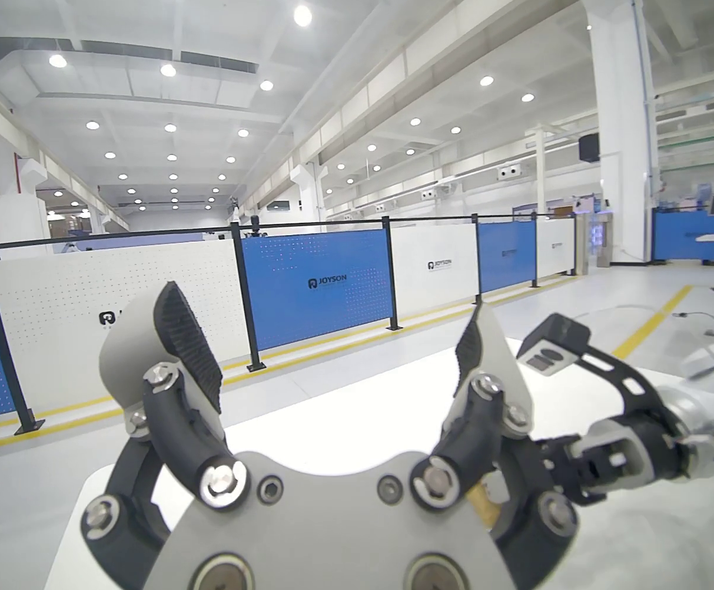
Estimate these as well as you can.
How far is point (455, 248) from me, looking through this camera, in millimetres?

Roughly 3422 millimetres.

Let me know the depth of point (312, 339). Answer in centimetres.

About 251.7 centimetres from the camera.

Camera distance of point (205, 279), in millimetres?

The depth is 1978 millimetres.

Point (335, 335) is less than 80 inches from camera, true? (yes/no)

No.

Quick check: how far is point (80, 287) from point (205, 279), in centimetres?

Close to 74.0 centimetres.

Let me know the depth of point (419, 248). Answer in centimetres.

Close to 312.3 centimetres.

